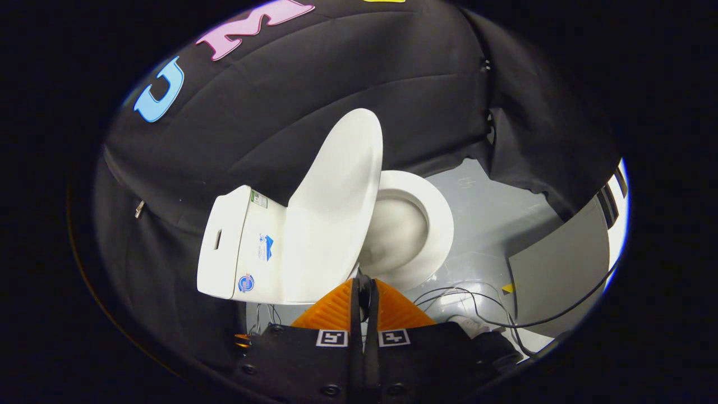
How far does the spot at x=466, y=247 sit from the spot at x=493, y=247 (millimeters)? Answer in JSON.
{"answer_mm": 133}

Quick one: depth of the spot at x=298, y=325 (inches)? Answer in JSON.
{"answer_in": 3.0}

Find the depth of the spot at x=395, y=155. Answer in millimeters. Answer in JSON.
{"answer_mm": 823}

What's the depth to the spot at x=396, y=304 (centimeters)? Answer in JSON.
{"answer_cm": 9.9}

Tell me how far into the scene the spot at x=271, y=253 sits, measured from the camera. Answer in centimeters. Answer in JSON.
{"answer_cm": 46.5}

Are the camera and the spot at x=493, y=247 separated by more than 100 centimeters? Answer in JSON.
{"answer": false}

